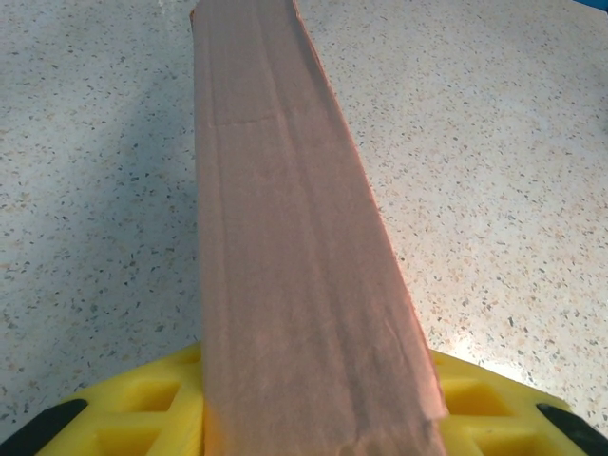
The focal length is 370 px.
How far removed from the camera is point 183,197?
9.01 inches

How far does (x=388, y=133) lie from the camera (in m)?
0.285

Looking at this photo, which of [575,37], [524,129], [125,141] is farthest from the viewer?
[575,37]

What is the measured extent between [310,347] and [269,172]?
4.3 cm

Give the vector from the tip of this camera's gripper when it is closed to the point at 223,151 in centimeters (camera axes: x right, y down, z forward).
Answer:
(-2.2, -5.4, 0.1)

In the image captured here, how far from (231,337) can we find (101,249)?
16.8 centimetres

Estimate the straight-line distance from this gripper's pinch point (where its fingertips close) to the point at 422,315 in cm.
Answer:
13.5

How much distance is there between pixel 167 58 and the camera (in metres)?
0.295

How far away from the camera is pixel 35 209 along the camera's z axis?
21.0cm

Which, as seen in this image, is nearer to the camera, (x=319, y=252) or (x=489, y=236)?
(x=319, y=252)

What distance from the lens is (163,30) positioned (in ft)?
1.025

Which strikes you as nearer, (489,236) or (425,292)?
(425,292)

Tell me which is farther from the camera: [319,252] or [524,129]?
[524,129]

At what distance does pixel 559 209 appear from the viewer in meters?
0.269

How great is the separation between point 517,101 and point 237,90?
32.1cm

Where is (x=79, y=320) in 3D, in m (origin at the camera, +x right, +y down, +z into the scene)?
(-0.112, 0.046, 0.182)

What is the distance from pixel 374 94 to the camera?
0.309m

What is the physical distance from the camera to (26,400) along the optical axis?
0.162 meters

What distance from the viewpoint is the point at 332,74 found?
1.032 feet

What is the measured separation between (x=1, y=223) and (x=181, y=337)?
122 millimetres

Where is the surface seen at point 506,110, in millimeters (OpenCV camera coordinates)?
(179, -103, 324)

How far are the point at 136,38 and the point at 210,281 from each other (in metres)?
0.306

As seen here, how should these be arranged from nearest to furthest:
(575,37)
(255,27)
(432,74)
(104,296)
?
(255,27)
(104,296)
(432,74)
(575,37)

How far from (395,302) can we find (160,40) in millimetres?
322

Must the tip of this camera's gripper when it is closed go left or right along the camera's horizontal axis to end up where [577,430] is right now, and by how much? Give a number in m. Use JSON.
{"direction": "right", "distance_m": 0.040}

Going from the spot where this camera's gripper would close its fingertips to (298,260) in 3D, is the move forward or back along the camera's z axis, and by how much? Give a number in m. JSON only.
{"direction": "back", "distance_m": 0.017}

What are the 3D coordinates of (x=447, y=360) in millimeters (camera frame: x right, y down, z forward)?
(30, 28, 77)
